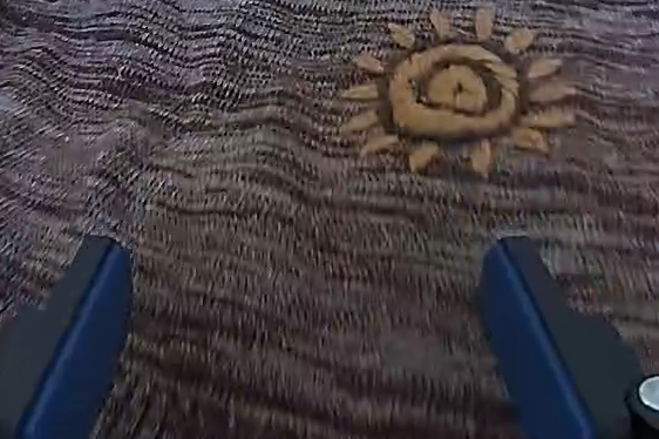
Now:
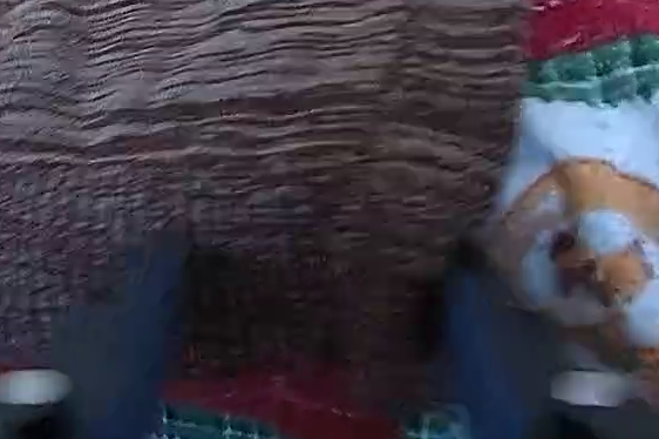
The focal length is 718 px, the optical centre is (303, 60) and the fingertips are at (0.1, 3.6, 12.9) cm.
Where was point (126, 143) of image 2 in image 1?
[406, 433]
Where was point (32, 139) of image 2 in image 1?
[263, 388]
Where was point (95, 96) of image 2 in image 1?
[347, 343]
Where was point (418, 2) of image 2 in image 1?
out of view
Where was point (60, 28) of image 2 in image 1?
[287, 221]
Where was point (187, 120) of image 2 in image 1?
[492, 424]
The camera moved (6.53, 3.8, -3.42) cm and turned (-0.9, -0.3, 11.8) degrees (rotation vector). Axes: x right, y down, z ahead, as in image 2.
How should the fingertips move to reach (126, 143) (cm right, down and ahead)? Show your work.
Same point in image 1: (406, 433)
Lens distortion: significant, but it mostly cancels in the depth
Corrected for the turn = (406, 433) rotated by (0.9, 0.3, -11.8) degrees = (481, 390)
Disparity in x = 481 - 126 = 355 px
Pixels from centre = 481 - 303 = 178 px
Depth = (focal length * move right - pixels from centre * move ahead) / disparity = (718 * 6.53 - 178 * (-3.42)) / 355 = (4688.54 - (-608.76)) / 355 = 5297.3 / 355 = 14.9 cm
Right of the camera = (x - centre x) * depth / focal length = (126 - 303) * 14.9 / 718 = -3.7 cm
Down from the camera = (y - centre y) * depth / focal length = (143 - 60) * 14.9 / 718 = 1.7 cm
From the fingertips = (right, down, depth) - fingertips = (-3.7, 1.7, 14.9) - (0.1, 3.6, 12.9) = (-3.8, -1.9, 2.0) cm
Between the fingers? no
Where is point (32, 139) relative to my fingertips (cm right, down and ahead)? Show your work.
Same point in image 1: (263, 388)
Lens distortion: significant, but it mostly cancels in the depth
Corrected for the turn = (263, 388) rotated by (0.9, 0.3, -11.8) degrees = (333, 375)
Disparity in x = 333 - 32 = 301 px
Pixels from centre = 333 - 303 = 30 px
Depth = (focal length * move right - pixels from centre * move ahead) / disparity = (718 * 6.53 - 30 * (-3.42)) / 301 = (4688.54 - (-102.6)) / 301 = 4791.14 / 301 = 15.9 cm
Right of the camera ~ -6.4 cm
Down from the camera ~ 1.8 cm
From the fingertips = (right, down, depth) - fingertips = (-6.4, 1.8, 15.9) - (0.1, 3.6, 12.9) = (-6.5, -1.8, 3.0) cm
Between the fingers? no
